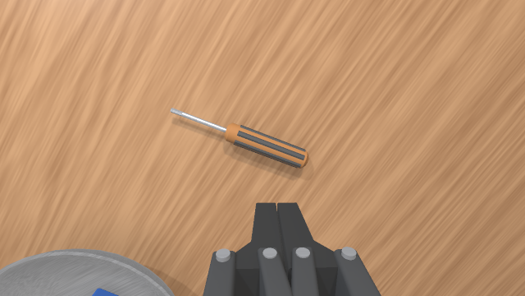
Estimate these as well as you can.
<question>nearest to the jaws — pixel <513, 70> or the screwdriver at pixel <257, 142>?
A: pixel <513, 70>
B: the screwdriver at pixel <257, 142></question>
<answer>B</answer>
<question>Along the gripper's forward direction, how far do the fingertips have left to pixel <12, 145>?
A: 11.9 cm
B: 21.8 cm</question>
<answer>A</answer>
<question>Need to know: does aligning with pixel <12, 145> require a leftward move of the jaws?
A: Yes
B: No</question>
<answer>A</answer>
<question>how far do the fingers have to go forward to get to pixel <270, 167>
A: 18.0 cm
B: 12.0 cm
C: 27.0 cm</question>
<answer>B</answer>
<question>hand lined up w/ pixel <270, 167> to within 4 cm?
A: Yes
B: No</question>
<answer>A</answer>
